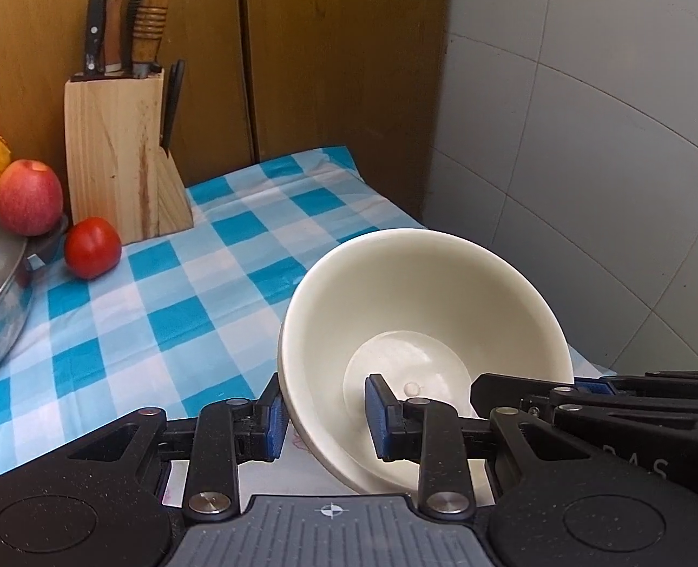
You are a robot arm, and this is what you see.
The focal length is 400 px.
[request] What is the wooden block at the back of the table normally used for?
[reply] It is used for storing kitchen knives.
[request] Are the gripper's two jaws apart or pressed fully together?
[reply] Apart, around a bowl's rim
[request] From the camera's point of view, is the surface at (278, 112) or the tomato at (92, 247) farther away?
[reply] the surface at (278, 112)
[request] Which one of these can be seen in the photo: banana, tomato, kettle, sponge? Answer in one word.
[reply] Tomato
